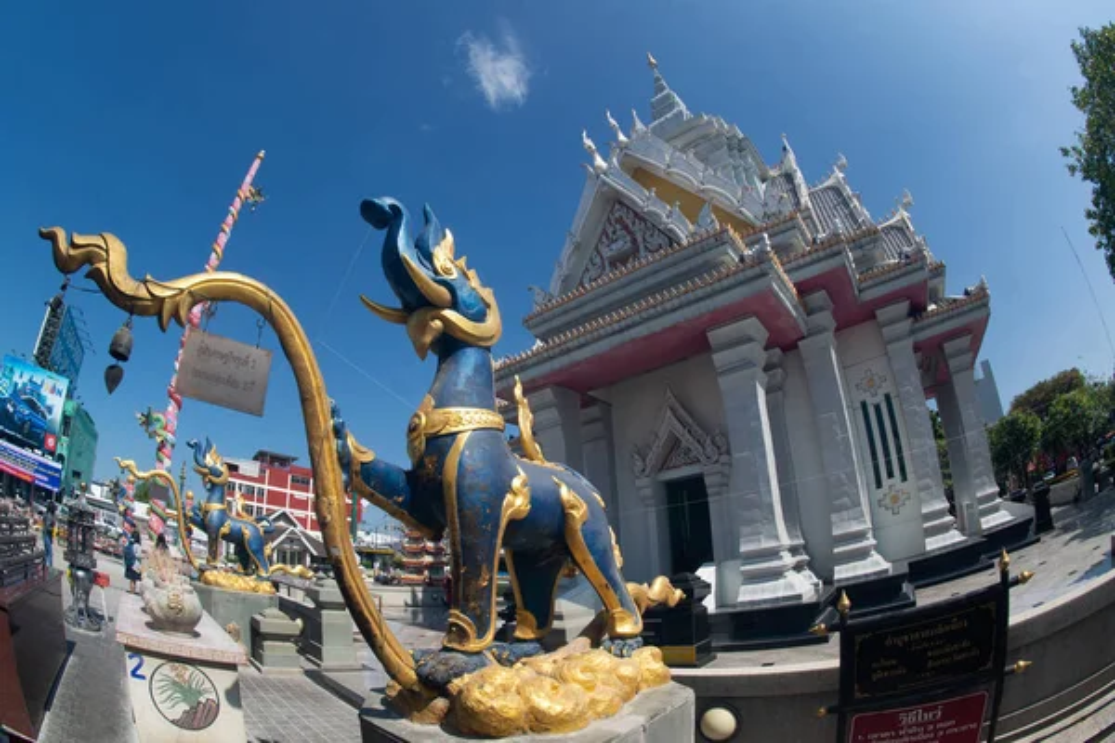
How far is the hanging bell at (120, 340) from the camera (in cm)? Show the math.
Endpoints: (129, 318), (115, 360)
True span ≈ 18.2 cm
Apparent span = √((129 − 115)² + (360 − 318)²) = 44 px
Focal length ≈ 610 px
Depth = focal length × true span ÷ apparent span = 610 × 18.2 ÷ 44 = 252.3 cm
